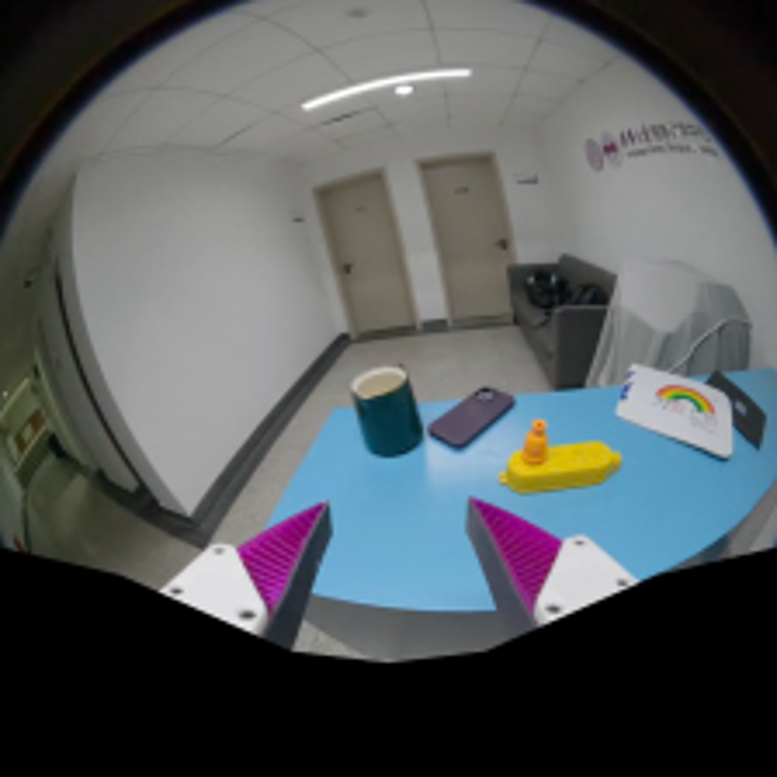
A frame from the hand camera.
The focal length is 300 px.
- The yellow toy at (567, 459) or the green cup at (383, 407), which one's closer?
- The yellow toy
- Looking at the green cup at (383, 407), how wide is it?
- 8.9 cm
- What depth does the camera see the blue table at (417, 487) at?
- 40.8 cm
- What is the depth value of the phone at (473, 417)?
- 50.1 cm
